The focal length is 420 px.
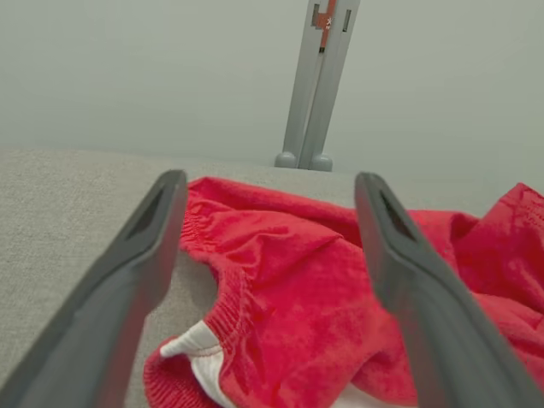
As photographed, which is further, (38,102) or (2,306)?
(38,102)

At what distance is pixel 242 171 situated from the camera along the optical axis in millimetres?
428

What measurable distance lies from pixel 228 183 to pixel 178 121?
0.450 metres

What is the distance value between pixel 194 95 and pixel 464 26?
0.464 meters

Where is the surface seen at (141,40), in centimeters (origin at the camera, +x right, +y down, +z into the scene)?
(-20.5, -25.8, 62.8)

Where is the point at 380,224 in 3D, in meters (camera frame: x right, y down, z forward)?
(0.023, 0.004, 0.089)

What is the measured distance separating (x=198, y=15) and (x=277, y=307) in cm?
52.2

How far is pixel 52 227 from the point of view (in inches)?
11.83

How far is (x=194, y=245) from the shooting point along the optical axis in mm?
253

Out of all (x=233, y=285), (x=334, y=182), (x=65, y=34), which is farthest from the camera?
(x=65, y=34)

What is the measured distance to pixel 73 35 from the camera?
61.1 cm

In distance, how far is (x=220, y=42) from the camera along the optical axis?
0.646 metres

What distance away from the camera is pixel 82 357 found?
0.062m

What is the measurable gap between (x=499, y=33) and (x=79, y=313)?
808 mm

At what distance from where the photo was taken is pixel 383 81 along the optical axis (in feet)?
2.350

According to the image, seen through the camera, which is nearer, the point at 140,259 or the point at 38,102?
the point at 140,259

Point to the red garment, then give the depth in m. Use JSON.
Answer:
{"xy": [304, 315], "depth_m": 0.246}

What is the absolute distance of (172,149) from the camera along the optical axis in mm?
738
